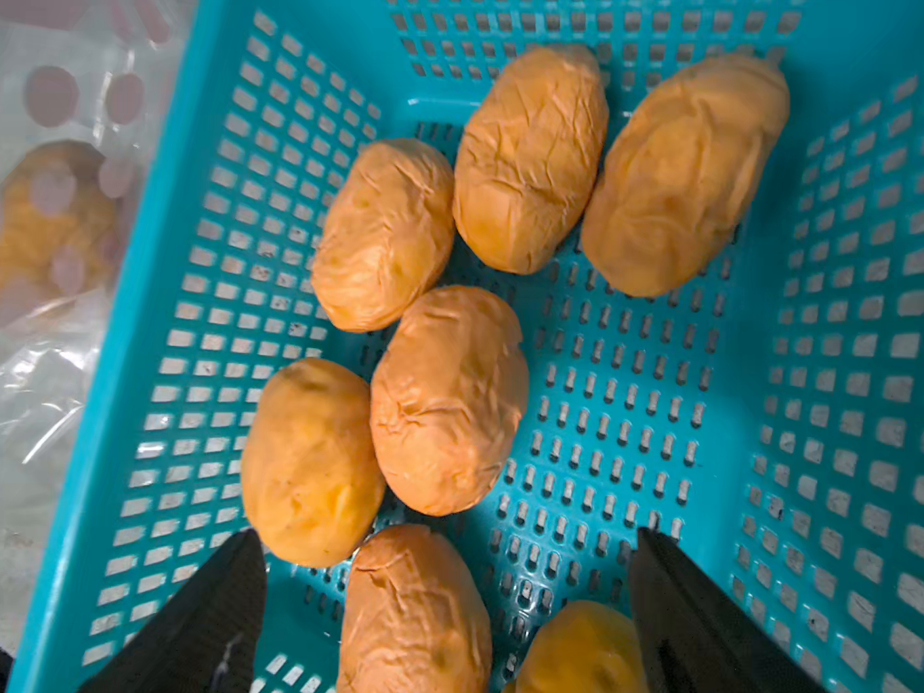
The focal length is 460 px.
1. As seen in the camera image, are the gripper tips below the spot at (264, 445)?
Yes.
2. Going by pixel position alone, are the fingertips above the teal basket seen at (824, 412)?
No.
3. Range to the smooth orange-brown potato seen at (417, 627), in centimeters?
Roughly 17 centimeters.
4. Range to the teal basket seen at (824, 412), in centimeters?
Roughly 14 centimeters.
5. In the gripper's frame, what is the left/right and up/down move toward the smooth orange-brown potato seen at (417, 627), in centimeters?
Left by 1 centimeter; down by 9 centimeters.
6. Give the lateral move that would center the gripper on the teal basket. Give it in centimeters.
Right by 11 centimeters.
